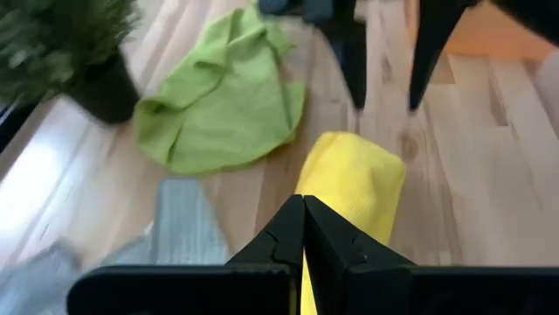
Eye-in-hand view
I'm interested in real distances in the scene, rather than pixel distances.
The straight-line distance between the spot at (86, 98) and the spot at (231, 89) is 0.15 m.
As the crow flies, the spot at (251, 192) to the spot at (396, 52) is 0.27 m.
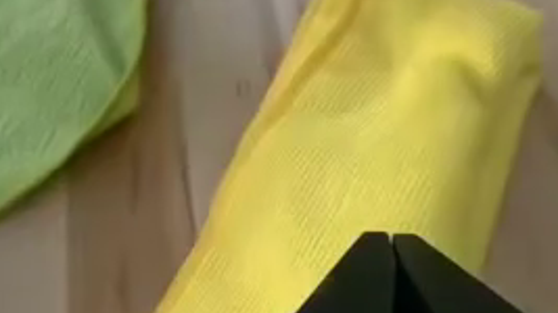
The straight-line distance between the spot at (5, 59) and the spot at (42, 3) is 0.03 m.
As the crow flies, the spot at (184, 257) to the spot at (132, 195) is 0.03 m.
